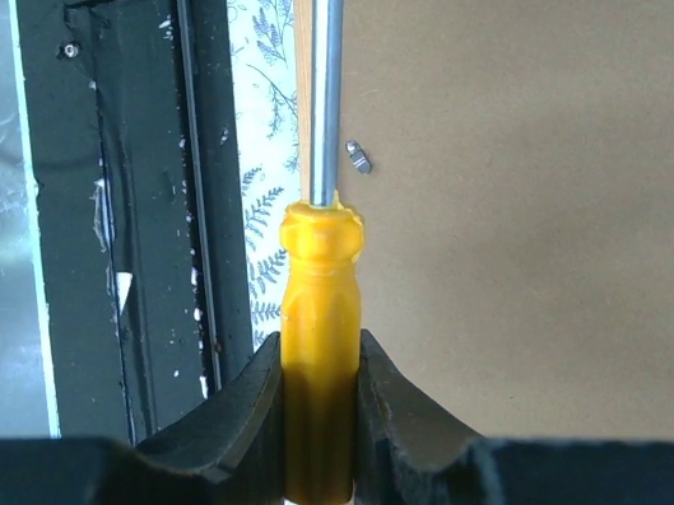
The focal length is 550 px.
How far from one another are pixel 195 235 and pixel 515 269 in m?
0.201

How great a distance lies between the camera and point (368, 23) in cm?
32.5

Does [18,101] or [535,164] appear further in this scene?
[18,101]

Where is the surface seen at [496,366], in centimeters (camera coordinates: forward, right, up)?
(30.7, 8.9, -6.4)

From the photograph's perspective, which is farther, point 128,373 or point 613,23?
point 128,373

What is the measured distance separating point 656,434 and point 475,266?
5.04 inches

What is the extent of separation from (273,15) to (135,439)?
295 millimetres

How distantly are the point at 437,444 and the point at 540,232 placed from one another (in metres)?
0.252

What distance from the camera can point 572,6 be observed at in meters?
0.299

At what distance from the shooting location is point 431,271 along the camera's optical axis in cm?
31.6

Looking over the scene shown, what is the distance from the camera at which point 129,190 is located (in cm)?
37.2

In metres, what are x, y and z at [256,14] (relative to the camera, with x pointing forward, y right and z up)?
(0.352, -0.051, 0.150)

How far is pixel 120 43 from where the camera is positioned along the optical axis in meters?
0.374

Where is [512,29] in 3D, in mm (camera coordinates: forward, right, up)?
(306, 96, 121)

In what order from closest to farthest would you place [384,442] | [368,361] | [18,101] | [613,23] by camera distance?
[384,442] → [368,361] → [613,23] → [18,101]

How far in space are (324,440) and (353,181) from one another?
0.758 feet

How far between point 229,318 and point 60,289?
0.422ft

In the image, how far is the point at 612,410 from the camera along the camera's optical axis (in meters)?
0.293

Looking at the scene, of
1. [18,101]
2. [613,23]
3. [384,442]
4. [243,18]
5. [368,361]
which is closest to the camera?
[384,442]

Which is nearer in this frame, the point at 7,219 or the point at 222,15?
the point at 222,15

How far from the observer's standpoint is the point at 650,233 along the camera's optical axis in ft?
0.949

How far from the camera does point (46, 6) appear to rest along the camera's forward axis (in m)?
0.386

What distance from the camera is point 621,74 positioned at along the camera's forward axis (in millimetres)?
293
